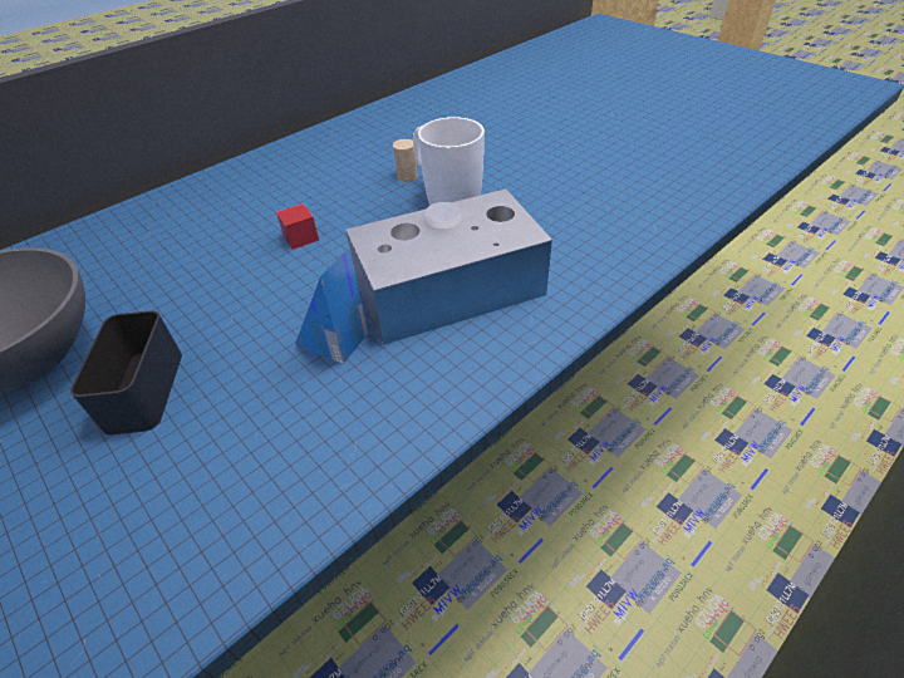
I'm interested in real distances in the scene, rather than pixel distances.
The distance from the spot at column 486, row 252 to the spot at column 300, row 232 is 26.7cm.
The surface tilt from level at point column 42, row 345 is 73 degrees.
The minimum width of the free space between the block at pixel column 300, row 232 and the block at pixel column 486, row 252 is 10.7cm.
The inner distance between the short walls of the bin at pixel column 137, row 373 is 10.1cm.
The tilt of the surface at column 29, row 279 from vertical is 27 degrees.
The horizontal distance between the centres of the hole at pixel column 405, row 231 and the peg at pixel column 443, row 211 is 4.6cm.
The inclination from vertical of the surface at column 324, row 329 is 0 degrees.
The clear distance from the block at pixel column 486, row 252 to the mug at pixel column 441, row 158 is 7.2cm.
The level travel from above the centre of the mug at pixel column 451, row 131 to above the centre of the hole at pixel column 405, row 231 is 18.2cm.
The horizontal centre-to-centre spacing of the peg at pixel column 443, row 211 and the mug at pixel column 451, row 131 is 15.4cm.
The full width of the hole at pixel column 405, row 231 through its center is 3.2cm.
